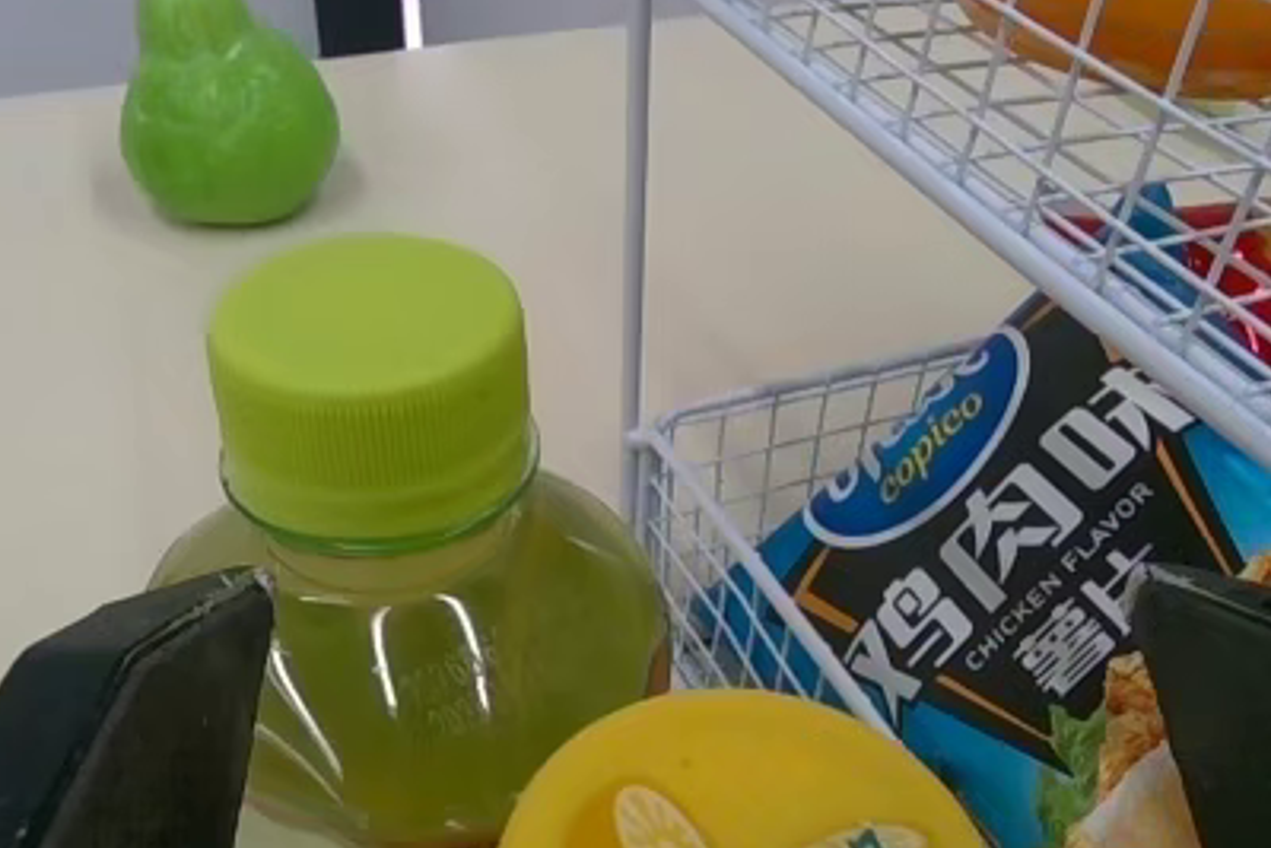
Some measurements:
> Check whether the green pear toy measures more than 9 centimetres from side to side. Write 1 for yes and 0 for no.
0
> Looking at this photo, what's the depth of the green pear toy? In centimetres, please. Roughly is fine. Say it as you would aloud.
Forty-two centimetres.
